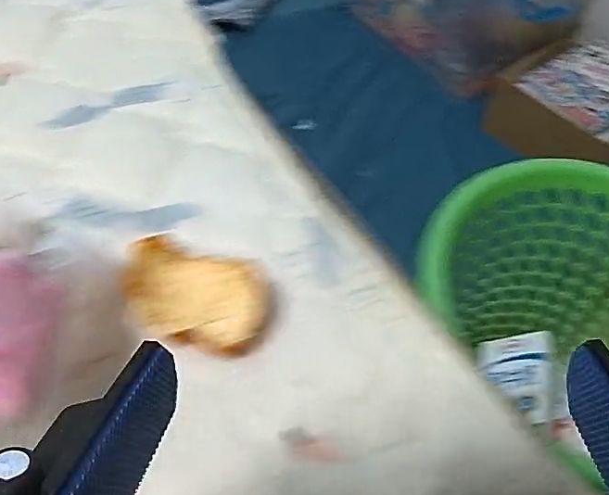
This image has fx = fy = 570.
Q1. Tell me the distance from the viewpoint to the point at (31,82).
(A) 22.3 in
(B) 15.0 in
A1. (B) 15.0 in

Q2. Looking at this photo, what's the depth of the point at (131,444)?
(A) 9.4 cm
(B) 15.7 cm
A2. (A) 9.4 cm

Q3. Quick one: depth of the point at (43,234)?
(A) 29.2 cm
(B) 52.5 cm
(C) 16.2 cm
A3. (A) 29.2 cm

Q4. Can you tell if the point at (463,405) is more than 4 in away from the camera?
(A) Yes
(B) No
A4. (A) Yes

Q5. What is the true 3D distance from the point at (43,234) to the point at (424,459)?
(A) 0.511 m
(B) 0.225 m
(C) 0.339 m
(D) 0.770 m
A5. (B) 0.225 m

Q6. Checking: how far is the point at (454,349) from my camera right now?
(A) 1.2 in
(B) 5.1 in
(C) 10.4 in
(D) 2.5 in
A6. (C) 10.4 in

